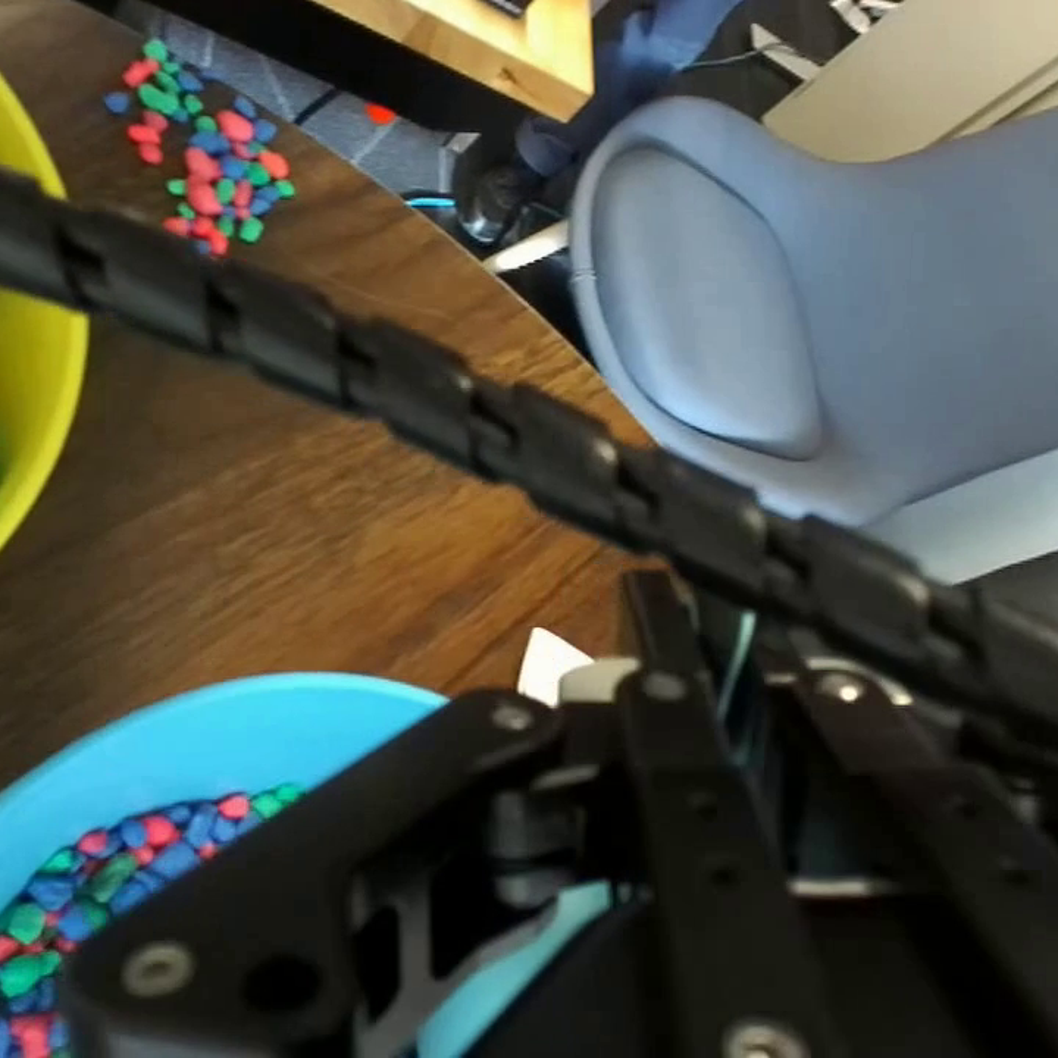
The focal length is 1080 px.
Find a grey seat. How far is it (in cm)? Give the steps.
Location: (870, 328)
Edges: (889, 510), (892, 161)
Span in pixels = √((892 − 889)² + (510 − 161)²) = 349 px
Actual span ≈ 51.4 cm
Distance from the camera = focal length × actual span / span in pixels = 1080 × 51.4 / 349 = 159.1 cm
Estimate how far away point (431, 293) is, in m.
0.35
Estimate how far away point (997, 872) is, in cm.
8.9
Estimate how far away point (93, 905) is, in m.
0.20
